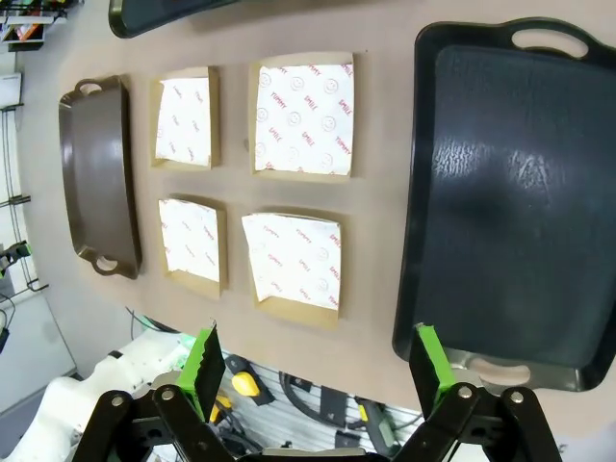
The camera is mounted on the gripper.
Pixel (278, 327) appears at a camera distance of 0.523 m.
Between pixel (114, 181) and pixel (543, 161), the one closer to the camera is pixel (543, 161).
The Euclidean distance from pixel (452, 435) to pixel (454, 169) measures 0.315 m.
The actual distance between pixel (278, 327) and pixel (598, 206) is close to 0.464 m.
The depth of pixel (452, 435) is 0.079 m.
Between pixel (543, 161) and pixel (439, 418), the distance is 0.322 m.
